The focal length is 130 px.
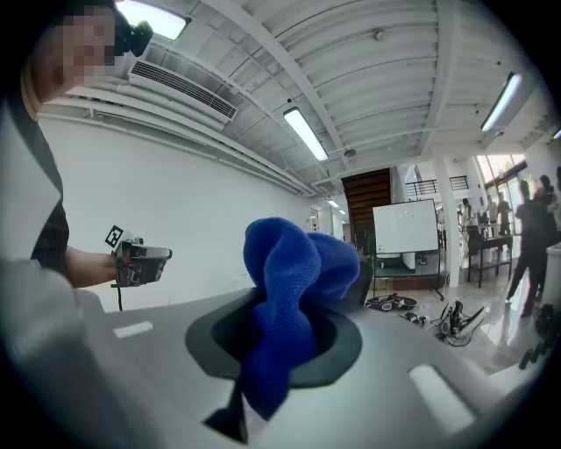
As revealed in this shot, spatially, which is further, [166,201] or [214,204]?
[214,204]

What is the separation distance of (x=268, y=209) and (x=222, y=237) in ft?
4.156

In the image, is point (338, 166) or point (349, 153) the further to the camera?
point (338, 166)

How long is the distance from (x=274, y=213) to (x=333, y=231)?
8.491 feet

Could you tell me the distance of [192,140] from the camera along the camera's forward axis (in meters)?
1.628

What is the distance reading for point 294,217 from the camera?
3.760 metres

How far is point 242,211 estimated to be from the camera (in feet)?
7.719

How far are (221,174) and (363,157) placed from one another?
2.998 meters

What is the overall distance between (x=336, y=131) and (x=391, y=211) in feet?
5.649

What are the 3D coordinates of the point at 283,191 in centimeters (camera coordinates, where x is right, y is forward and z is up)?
(12.7, 346.8, 83.1)

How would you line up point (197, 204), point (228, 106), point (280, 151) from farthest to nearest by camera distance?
point (280, 151), point (197, 204), point (228, 106)

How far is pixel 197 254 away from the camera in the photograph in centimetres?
164.5

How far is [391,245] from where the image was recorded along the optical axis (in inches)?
77.14

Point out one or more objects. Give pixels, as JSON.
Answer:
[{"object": "blue cloth", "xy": [294, 281]}]

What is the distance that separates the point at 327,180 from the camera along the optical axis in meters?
3.102

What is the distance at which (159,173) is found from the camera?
1317mm

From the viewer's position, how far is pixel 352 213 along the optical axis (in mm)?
4143

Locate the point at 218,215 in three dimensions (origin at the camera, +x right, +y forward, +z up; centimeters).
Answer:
(-93.4, 197.6, 12.1)
